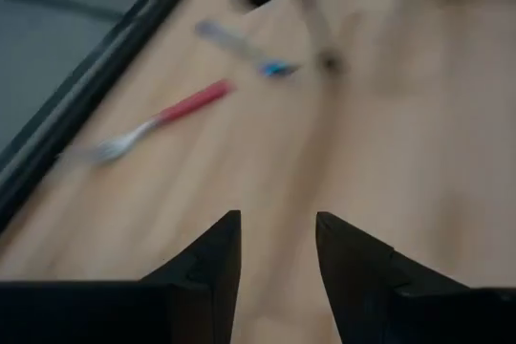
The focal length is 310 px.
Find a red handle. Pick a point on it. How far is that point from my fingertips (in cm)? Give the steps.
Where the fingertips would meet: at (286, 228), depth ≈ 11.0 cm
Red handle: at (221, 87), depth ≈ 36.8 cm
Forward = object depth - fingertip depth = 36.8 - 11.0 = 25.8 cm
Right of the fingertips ≈ -5.4 cm
Down from the fingertips ≈ -12.3 cm
Straight-line distance = sqrt(forward^2 + right^2 + down^2) = sqrt(25.8^2 + (-5.4)^2 + (-12.3)^2) = 29.1 cm
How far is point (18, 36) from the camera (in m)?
1.507
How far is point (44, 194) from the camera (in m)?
0.311
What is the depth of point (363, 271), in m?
0.072
